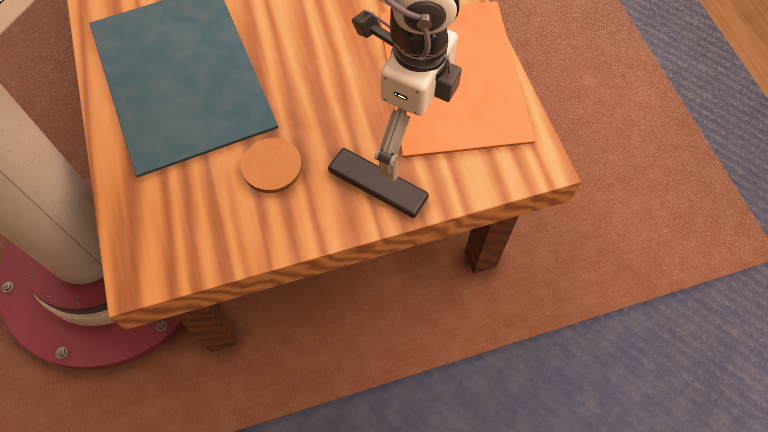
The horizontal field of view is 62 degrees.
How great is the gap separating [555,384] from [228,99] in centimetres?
90.3

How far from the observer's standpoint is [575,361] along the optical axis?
1.417 m

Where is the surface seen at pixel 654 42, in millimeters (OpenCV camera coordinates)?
(763, -490, 1810)

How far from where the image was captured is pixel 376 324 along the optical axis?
4.745ft

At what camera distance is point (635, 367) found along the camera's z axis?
1.412 meters

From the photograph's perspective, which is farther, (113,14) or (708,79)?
(708,79)

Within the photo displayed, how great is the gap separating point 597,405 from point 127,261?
0.995 meters

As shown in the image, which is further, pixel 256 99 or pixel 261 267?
pixel 256 99

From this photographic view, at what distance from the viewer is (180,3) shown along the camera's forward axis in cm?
122.6

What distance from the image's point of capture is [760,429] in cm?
135.6

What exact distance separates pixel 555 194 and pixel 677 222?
641 millimetres

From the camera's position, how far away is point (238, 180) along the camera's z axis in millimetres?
1068

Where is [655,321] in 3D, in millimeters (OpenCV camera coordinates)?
(617, 240, 1457)

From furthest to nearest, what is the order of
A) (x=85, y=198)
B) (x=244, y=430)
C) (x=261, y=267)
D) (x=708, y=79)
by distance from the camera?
(x=708, y=79), (x=244, y=430), (x=85, y=198), (x=261, y=267)

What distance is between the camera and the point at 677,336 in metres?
1.442

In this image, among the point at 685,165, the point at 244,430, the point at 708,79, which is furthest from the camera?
the point at 708,79

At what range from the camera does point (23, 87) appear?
68.06 inches

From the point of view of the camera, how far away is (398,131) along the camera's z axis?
81.2 cm

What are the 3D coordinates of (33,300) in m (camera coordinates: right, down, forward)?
(-0.787, 0.190, 1.439)

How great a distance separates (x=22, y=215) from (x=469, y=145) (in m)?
0.762

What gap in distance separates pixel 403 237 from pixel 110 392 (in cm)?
78.5

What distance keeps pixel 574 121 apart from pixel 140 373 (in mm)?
1223

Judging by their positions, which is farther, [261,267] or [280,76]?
[280,76]
